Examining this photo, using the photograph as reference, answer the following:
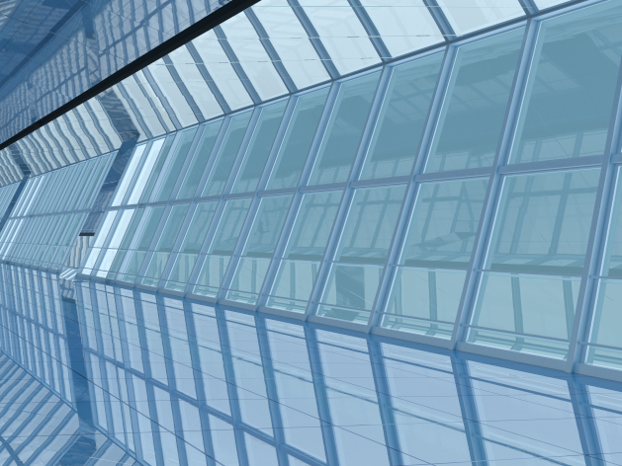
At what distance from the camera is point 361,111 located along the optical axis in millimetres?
42166

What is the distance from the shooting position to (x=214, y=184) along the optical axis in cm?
3919

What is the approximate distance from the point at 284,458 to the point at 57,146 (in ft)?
80.3

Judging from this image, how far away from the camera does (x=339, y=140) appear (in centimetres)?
4072

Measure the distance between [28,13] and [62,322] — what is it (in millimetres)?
4033

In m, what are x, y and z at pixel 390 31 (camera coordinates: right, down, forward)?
(1.12, -2.80, 11.70)

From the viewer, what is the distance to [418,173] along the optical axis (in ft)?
43.3

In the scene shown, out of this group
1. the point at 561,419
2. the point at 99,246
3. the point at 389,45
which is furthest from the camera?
the point at 99,246

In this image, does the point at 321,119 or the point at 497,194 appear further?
the point at 321,119

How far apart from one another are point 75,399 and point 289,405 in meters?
1.35

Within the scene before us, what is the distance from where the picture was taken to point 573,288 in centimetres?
4965

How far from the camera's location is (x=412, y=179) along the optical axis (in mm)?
13095

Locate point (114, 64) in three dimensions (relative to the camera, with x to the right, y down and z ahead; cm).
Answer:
(-304, -252, 1283)

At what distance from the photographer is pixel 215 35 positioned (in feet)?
34.8

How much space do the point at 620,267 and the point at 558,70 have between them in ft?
39.2

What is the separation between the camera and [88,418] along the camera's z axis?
5219 millimetres

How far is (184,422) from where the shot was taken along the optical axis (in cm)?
528

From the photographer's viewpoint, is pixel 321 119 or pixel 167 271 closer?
pixel 321 119

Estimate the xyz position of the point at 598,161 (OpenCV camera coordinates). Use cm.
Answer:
(331, -79, 973)

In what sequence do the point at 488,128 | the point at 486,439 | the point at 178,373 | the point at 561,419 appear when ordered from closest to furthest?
the point at 486,439 < the point at 561,419 < the point at 178,373 < the point at 488,128

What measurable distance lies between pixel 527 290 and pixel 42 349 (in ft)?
137

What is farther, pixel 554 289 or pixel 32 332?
pixel 554 289

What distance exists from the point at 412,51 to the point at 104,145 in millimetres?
17515
